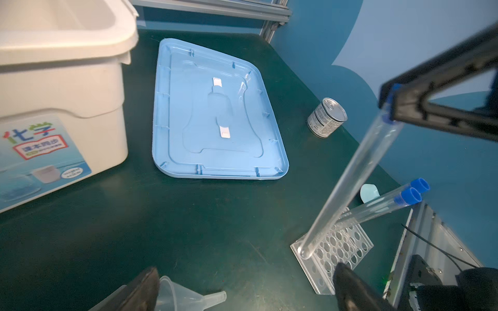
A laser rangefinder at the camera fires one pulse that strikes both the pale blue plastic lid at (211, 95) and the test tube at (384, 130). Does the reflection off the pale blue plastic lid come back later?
yes

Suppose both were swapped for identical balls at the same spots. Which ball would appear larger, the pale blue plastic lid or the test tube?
the test tube

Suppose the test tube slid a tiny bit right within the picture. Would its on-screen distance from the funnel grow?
yes

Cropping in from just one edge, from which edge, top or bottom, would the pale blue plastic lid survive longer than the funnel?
bottom

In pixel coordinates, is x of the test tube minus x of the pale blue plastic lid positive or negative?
positive

